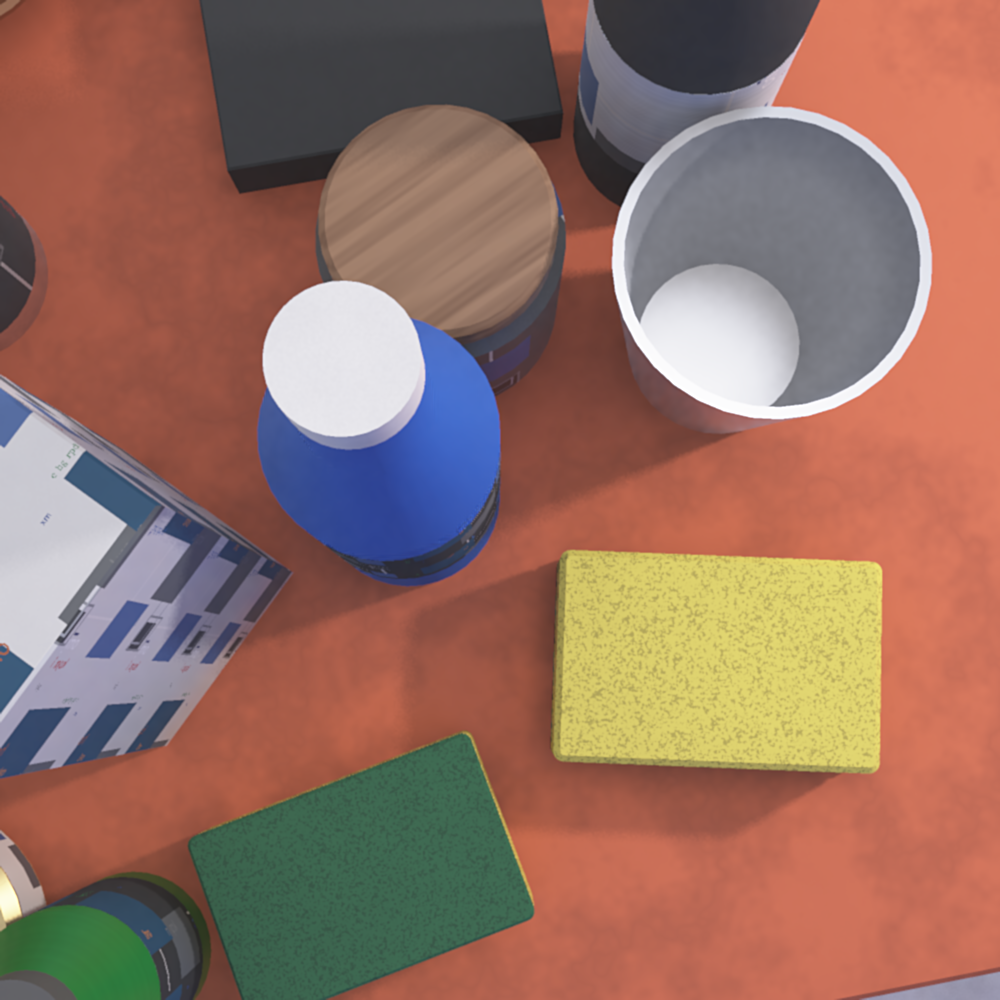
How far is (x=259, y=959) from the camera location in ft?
1.59

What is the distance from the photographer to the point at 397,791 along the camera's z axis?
1.608ft

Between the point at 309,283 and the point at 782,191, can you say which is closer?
the point at 782,191

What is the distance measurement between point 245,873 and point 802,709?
177 millimetres

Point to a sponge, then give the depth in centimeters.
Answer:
(717, 661), 49.6 centimeters

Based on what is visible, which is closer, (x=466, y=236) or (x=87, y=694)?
(x=87, y=694)

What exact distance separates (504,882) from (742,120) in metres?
0.23

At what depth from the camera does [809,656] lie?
1.629ft

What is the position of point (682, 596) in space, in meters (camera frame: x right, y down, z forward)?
(0.056, 0.030, 0.499)

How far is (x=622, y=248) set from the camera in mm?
431

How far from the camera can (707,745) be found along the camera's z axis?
0.49 meters

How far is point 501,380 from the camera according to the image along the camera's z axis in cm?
51.0

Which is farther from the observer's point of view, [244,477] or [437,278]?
[244,477]

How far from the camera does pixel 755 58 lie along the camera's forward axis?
1.348ft

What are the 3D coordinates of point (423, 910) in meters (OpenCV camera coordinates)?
(-0.023, 0.124, 0.486)

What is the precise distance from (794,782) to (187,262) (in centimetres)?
26.5

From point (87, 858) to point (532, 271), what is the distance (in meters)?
0.24

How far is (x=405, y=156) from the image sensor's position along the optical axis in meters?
0.44
